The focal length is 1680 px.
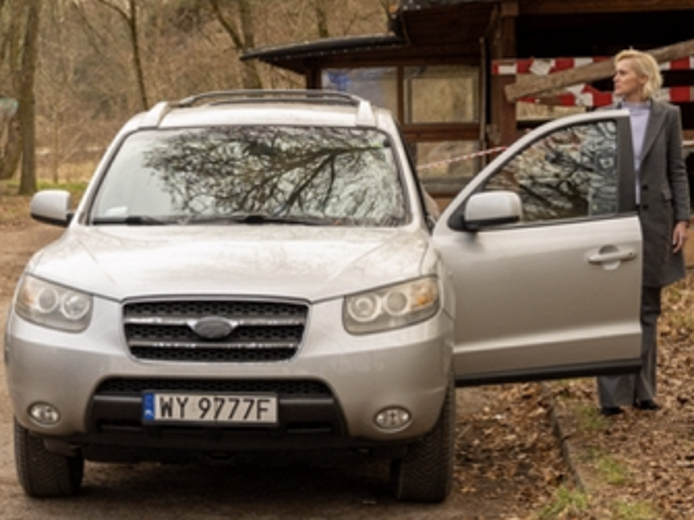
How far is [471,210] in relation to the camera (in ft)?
25.8

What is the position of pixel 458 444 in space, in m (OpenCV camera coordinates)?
(0.60, 0.99, 9.03)

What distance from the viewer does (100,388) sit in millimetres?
6784

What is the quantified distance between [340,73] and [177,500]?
629 inches

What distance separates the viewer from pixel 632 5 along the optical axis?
57.2ft

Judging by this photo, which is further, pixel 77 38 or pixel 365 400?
pixel 77 38

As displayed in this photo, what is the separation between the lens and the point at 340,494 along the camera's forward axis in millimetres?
7750

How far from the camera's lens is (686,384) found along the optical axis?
9935 millimetres

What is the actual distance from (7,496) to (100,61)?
47602mm

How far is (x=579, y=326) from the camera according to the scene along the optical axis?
8.07 m

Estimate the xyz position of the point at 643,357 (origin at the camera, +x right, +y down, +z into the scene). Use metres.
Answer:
(1.53, 0.51, 8.78)

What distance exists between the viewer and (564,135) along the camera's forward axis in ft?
29.2

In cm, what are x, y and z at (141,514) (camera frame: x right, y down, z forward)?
(-90, 112, 730)

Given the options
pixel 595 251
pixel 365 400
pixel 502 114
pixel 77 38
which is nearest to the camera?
pixel 365 400

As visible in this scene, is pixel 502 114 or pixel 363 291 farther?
pixel 502 114

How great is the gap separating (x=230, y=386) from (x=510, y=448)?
2.56m

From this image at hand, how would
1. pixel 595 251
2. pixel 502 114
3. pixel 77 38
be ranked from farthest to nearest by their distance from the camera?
pixel 77 38, pixel 502 114, pixel 595 251

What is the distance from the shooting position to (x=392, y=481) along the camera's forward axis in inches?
299

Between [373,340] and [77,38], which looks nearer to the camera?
[373,340]

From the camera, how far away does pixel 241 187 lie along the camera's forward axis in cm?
797

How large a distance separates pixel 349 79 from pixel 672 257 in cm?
1462

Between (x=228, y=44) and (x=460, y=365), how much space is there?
117 feet

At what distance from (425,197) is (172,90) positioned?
3749 centimetres
